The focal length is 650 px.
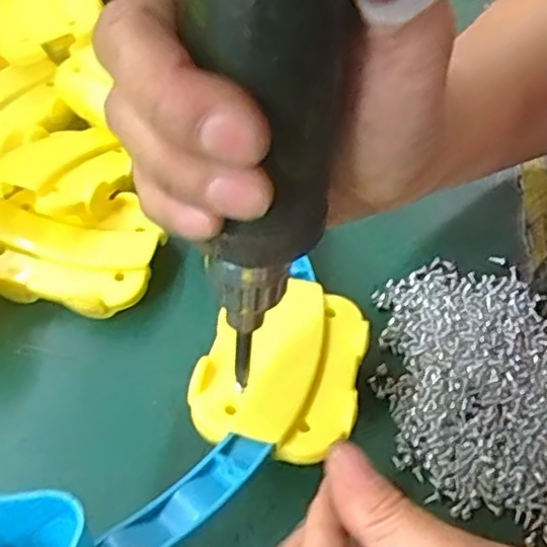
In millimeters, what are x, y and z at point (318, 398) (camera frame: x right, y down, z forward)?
(19, 49, 256)

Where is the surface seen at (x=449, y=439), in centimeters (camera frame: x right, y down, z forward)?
(8.1, 7.5, 29.0)

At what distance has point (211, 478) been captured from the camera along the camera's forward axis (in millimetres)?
229

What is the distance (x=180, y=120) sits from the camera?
0.468 ft

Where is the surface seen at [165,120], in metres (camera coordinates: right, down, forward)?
(-0.023, -0.033, 0.143)

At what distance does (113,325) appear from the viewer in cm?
33.0

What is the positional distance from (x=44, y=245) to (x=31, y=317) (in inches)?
1.39

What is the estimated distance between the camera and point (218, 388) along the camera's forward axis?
0.26 m

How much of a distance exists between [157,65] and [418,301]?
22.0 cm

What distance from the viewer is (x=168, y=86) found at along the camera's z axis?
0.14 meters

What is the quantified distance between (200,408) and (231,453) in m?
0.02

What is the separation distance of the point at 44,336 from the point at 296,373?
0.14 meters

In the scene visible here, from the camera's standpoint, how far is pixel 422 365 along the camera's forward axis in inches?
12.20

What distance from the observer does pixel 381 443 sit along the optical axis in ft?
0.97

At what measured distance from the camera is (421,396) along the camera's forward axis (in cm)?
30.1

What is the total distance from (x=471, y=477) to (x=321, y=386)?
0.09 metres

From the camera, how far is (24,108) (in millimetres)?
382
